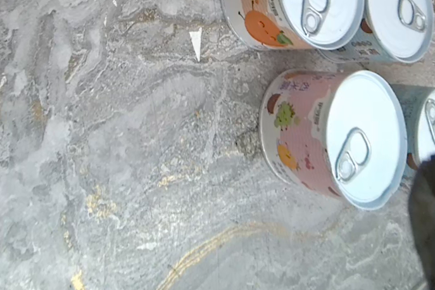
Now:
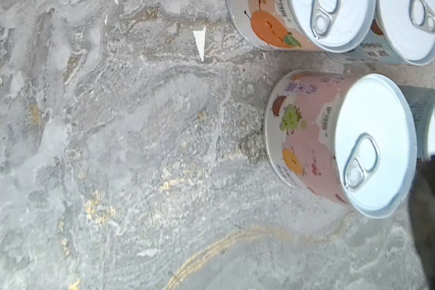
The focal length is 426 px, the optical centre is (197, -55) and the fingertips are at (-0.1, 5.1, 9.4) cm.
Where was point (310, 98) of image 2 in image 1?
[303, 95]
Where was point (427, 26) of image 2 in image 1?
[416, 25]
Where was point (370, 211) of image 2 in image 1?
[362, 203]
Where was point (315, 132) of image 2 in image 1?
[308, 127]
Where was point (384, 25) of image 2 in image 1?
[373, 24]
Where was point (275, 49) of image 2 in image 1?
[269, 48]
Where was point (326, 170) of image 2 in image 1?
[318, 163]
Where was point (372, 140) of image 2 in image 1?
[363, 135]
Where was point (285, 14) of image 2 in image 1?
[276, 13]
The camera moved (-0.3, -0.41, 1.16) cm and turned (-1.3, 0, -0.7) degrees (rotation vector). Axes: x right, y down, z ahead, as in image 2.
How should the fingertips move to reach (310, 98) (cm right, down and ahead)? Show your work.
In image 1: (303, 95)
Lens distortion: small
Without the rotation = (303, 95) rotated by (1.3, 0, 0.7) degrees = (300, 85)
Shift in y = 85 − 98 = -13 px
Pixels from centre = 85 − (-55) = 140 px
Depth = (focal length × move down − pixels from centre × move ahead) ÷ shift = (426 × (-0.41) − 140 × 1.16) ÷ (-13) = (-174.66 − 162.4) ÷ (-13) = -337.06 ÷ (-13) = 25.9 cm
Right of the camera ≈ 6.9 cm
Down from the camera ≈ 8.7 cm
From the fingertips = (right, down, depth) − fingertips = (6.9, 8.7, 25.9) − (-0.1, 5.1, 9.4) = (7.0, 3.6, 16.5) cm
Would closing now pinch that exact spot? no
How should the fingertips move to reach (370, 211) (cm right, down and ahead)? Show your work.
In image 1: (362, 203)
Lens distortion: small
Without the rotation = (362, 203) rotated by (1.3, 0, 0.7) degrees = (357, 192)
Shift in y = 192 − 211 = -19 px
Pixels from centre = 192 − (-55) = 247 px
Depth = (focal length × move down − pixels from centre × move ahead) ÷ shift = (426 × (-0.41) − 247 × 1.16) ÷ (-19) = (-174.66 − 286.52) ÷ (-19) = -461.18 ÷ (-19) = 24.3 cm
Right of the camera ≈ 9.9 cm
Down from the camera ≈ 14.2 cm
From the fingertips = (right, down, depth) − fingertips = (9.9, 14.2, 24.3) − (-0.1, 5.1, 9.4) = (10.0, 9.1, 14.9) cm
Would closing now pinch that exact spot? no
